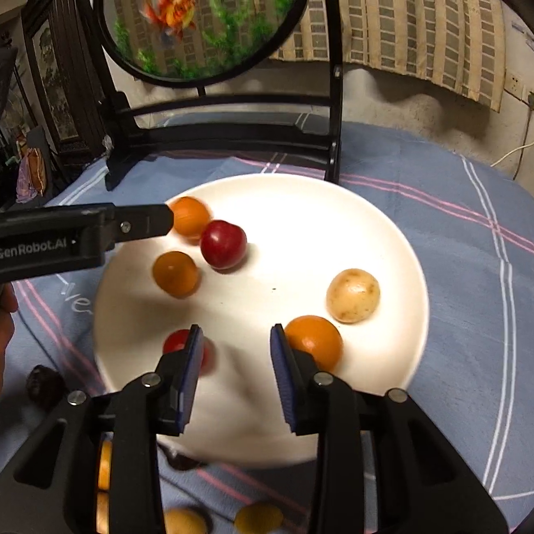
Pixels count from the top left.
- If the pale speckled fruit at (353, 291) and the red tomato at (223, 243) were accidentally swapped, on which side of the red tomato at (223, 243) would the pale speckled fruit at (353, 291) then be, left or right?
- Left
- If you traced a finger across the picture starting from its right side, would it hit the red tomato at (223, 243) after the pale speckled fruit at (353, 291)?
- Yes
